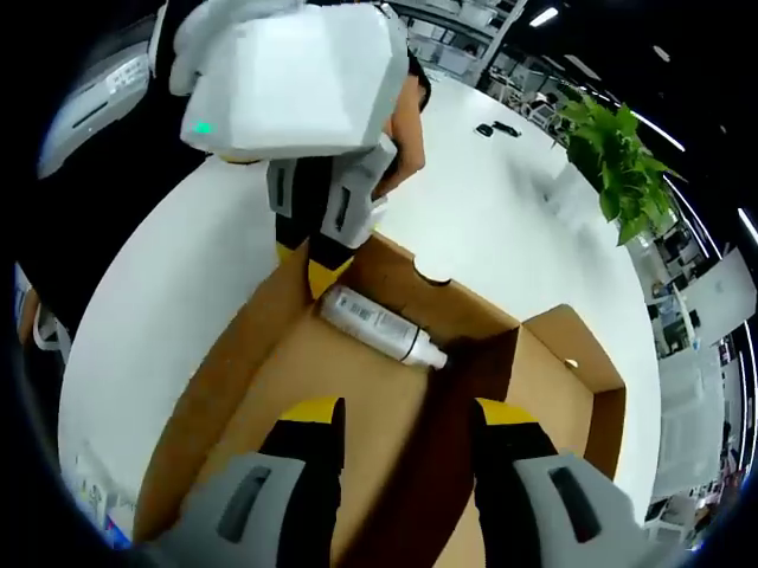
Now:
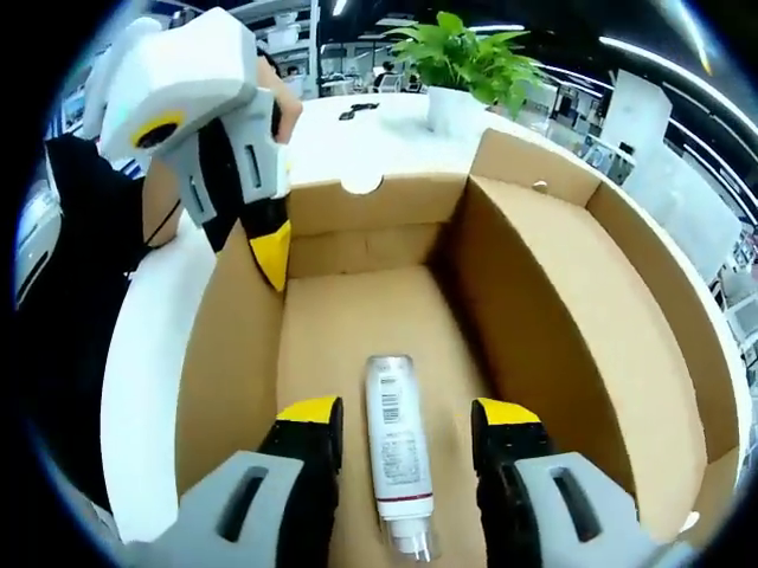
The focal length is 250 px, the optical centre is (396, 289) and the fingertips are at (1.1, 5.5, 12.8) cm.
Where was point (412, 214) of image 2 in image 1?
[453, 317]
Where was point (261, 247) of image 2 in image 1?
[315, 271]
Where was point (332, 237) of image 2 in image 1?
[384, 280]
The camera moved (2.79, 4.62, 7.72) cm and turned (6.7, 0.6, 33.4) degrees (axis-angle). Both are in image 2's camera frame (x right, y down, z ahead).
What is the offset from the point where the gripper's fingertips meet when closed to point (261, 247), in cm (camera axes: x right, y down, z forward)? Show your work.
Same point in image 1: (315, 271)
Lens distortion: too large to triangulate
Depth by eye ≈ 13.9 cm
Right of the camera ≈ -8.5 cm
Down from the camera ≈ -2.6 cm
From the fingertips = (right, down, depth) − fingertips = (-8.5, -2.6, 13.9) − (1.1, 5.5, 12.8) = (-9.6, -8.1, 1.1) cm
Would the fingertips close on that exact spot? no
